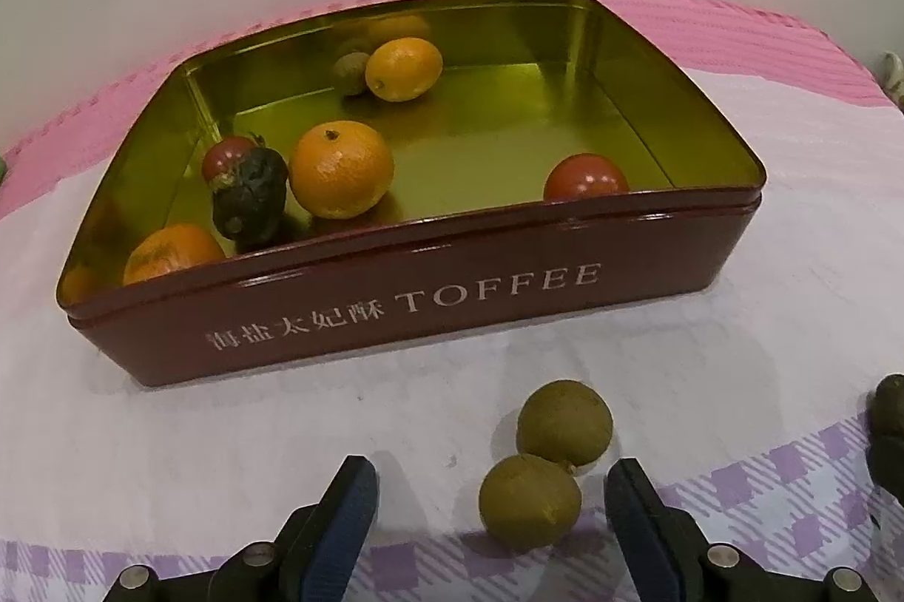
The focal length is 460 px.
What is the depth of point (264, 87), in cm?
20.7
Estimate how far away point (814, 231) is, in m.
0.18
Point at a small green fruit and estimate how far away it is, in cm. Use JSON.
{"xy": [564, 424], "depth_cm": 11.1}
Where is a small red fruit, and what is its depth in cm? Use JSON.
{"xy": [581, 177], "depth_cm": 14.6}
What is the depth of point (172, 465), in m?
0.12
